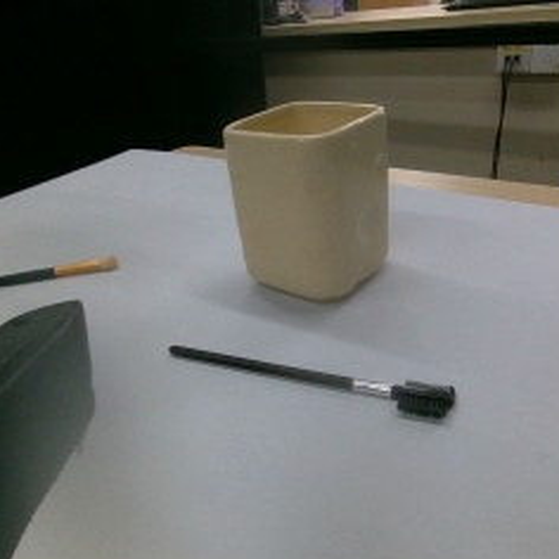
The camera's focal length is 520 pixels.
<question>open gripper how much for the cream square cup? [millimeters]</question>
<answer>about 97 millimeters</answer>
<question>What's the distance to the cream square cup from the camera position? [millimeters]</question>
<answer>about 278 millimeters</answer>
<question>Checking: how far is the brush at pixel (425, 399) from my camera right now? [millimeters]</question>
<answer>about 245 millimeters</answer>
